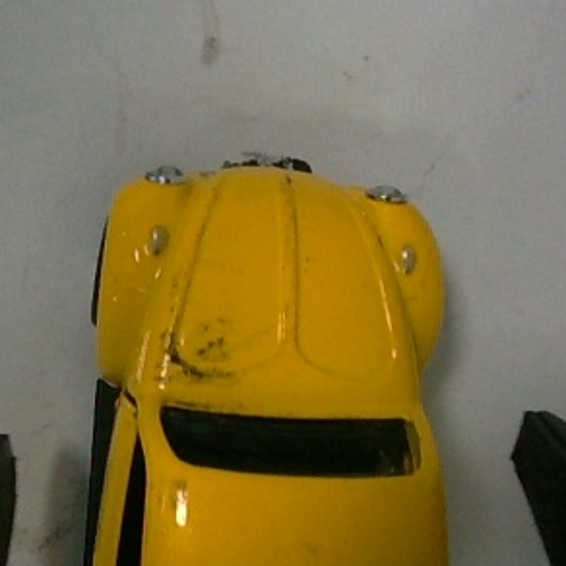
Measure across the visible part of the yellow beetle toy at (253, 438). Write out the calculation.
Physical size: about 4.5 cm
Endpoints: (94, 438), (433, 438)
Size in the image = 433 - 94 = 339 px
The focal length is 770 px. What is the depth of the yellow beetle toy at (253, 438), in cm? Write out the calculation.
Depth = focal length * physical size / size in the image = 770 * 4.5 / 339 = 10.2 cm
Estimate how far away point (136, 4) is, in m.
0.14
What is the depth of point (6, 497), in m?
0.10
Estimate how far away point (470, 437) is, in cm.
13.3
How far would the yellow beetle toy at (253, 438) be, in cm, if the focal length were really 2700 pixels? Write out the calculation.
Depth = focal length * physical size / size in the image = 2700 * 4.5 / 339 = 35.8 cm
